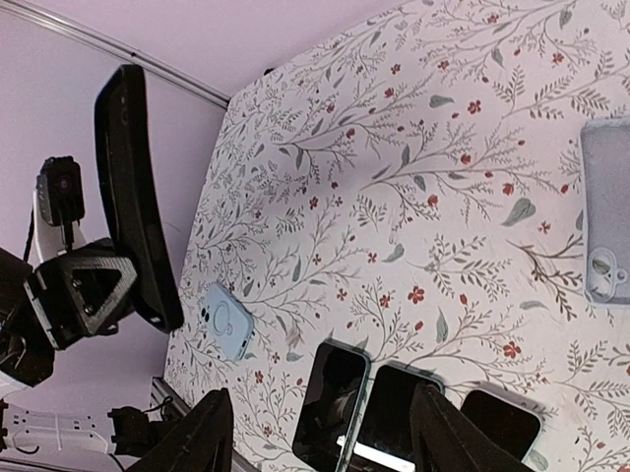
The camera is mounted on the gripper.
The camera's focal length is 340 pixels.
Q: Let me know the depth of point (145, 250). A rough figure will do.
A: roughly 0.16 m
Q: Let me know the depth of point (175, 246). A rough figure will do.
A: roughly 0.76 m
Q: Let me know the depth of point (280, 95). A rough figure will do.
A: roughly 0.60 m
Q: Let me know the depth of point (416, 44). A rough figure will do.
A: roughly 0.38 m
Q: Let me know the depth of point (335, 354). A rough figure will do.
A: roughly 0.34 m
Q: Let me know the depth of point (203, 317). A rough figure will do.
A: roughly 0.56 m
